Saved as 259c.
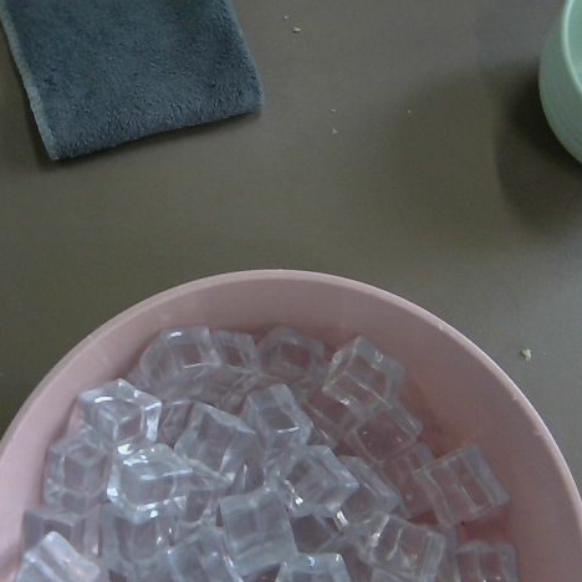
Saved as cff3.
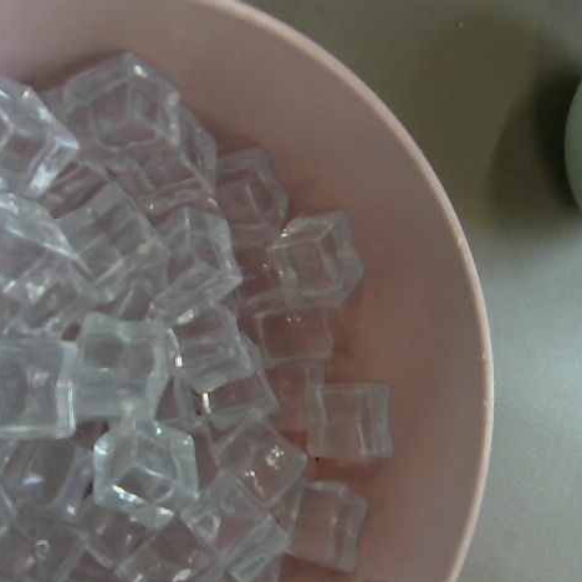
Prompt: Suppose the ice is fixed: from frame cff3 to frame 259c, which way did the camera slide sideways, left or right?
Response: left

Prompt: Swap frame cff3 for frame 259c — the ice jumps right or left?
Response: right

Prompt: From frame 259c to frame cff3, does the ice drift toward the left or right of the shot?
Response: left

